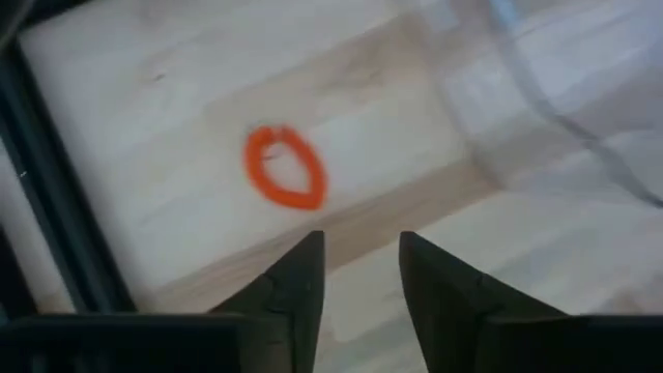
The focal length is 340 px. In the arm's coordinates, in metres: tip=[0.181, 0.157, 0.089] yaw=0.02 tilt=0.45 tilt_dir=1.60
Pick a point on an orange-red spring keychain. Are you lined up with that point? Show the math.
Orange-red spring keychain: at (265, 136)
Spot straight below the gripper: (350, 236)
Error right in the picture: about -0.056 m
Error up in the picture: about 0.066 m
Picture right, in the arm's axes = (cos(yaw), sin(yaw)) = (cos(0.02), sin(0.02)) = (1.000, 0.020)
Picture up, in the arm's axes = (-sin(yaw), cos(yaw)) = (-0.020, 1.000)
Move = error right * picture right + error up * picture up = -0.056 * (1.000, 0.020) + 0.066 * (-0.020, 1.000) = (-0.057, 0.065) m
New position = tip + move = (0.181, 0.157) + (-0.057, 0.065) = (0.124, 0.222) m
Length of the move = sqrt((-0.057)^2 + 0.065^2) = 0.086 m
Lined up (within 0.02 m)? 0.086 >= 0.02, so no
